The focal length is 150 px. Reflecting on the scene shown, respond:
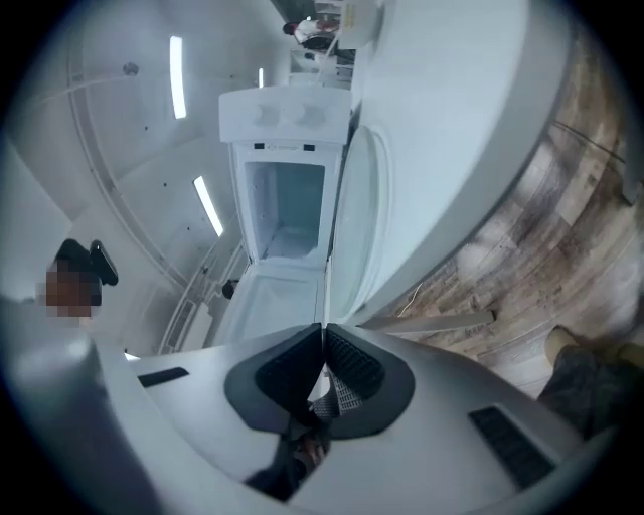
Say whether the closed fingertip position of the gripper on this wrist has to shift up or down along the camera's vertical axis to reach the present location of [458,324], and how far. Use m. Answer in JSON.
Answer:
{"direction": "down", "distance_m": 0.209}

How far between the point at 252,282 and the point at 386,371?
0.410 metres

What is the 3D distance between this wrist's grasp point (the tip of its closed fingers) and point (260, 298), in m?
0.319

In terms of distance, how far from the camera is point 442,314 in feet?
2.494

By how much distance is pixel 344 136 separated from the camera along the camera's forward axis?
0.727 feet

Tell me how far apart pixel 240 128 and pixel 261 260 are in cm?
34.6

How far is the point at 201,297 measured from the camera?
8.179 feet

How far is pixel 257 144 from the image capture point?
0.253 meters

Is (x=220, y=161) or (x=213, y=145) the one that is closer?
(x=213, y=145)

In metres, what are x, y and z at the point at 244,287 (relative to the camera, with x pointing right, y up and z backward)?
(-0.219, -0.094, -0.373)

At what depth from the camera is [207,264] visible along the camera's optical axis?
278.4cm

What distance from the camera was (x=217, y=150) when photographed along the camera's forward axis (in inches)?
107.02

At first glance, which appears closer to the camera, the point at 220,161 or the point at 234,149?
the point at 234,149

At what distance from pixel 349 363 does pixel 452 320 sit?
0.586 m

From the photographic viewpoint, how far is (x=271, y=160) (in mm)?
276

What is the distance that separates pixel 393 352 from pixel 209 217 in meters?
3.230

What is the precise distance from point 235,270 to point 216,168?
2.487m

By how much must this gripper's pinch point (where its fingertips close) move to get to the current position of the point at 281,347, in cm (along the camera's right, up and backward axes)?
(-1.6, 0.4, 3.7)

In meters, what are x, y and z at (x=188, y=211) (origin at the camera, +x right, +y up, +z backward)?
(-2.724, 0.807, -2.364)

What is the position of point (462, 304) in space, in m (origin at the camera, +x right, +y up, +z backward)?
(0.740, -0.282, -0.633)

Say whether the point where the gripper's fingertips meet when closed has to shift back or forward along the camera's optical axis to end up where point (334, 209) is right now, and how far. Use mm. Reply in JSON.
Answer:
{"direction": "forward", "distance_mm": 237}

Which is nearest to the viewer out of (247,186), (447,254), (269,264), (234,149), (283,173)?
(447,254)

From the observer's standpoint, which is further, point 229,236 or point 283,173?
point 229,236

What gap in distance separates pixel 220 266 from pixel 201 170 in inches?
84.64

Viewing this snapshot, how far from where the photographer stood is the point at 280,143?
0.254 meters

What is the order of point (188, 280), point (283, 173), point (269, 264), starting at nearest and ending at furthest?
point (269, 264)
point (283, 173)
point (188, 280)

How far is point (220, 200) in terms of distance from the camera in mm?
3258
